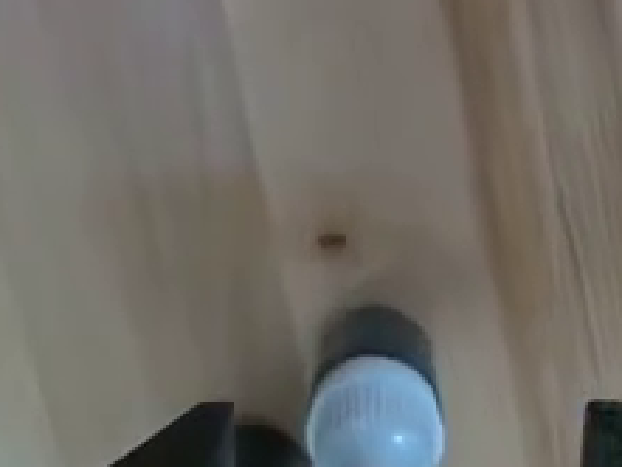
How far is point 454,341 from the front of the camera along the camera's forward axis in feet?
0.478

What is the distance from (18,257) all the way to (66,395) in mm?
24

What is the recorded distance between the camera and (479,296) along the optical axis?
144 millimetres

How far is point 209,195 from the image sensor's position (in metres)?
0.144

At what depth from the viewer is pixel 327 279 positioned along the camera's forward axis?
145 mm

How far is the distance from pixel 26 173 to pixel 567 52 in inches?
3.32

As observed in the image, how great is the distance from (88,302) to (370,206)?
48mm

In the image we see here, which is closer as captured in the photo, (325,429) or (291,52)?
(325,429)

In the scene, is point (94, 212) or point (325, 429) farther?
point (94, 212)

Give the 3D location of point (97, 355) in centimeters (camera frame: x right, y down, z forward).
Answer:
(-3.5, 2.0, 15.1)

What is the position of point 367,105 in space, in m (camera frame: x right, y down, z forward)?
(0.009, -0.019, 0.139)

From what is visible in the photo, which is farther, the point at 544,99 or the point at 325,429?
the point at 544,99

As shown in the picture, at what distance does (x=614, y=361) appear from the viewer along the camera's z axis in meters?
0.144

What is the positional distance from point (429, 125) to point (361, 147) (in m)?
0.011

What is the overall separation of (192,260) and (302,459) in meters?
0.038

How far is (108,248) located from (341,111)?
0.141 feet

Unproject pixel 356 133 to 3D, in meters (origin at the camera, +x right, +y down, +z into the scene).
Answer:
(0.007, -0.015, 0.140)

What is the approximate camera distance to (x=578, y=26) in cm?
13.5

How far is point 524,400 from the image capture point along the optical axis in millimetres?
147

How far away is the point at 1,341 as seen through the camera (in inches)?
5.96

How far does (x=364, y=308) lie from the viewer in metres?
0.146
